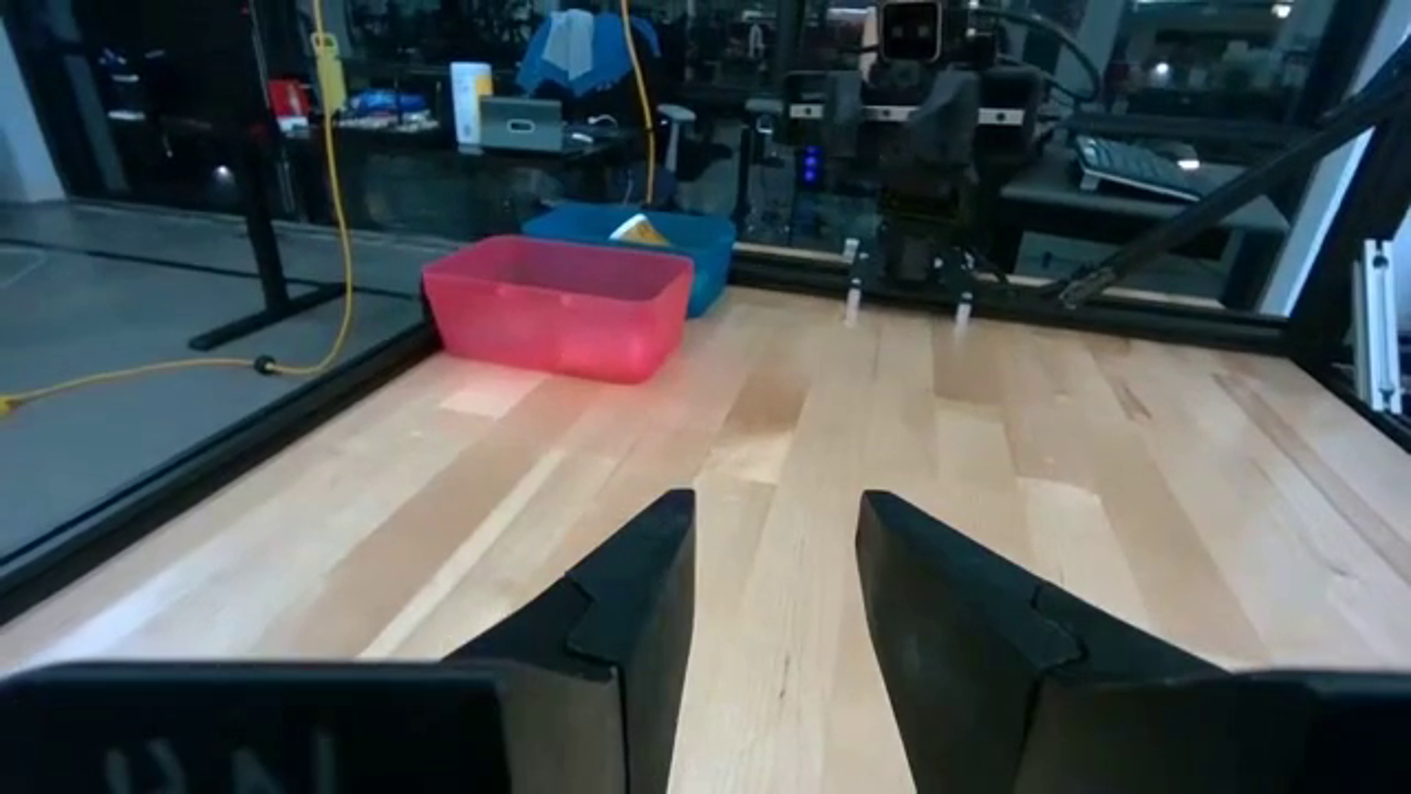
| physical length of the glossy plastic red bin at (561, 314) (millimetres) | 198 |
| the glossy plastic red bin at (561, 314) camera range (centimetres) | 51.0 |
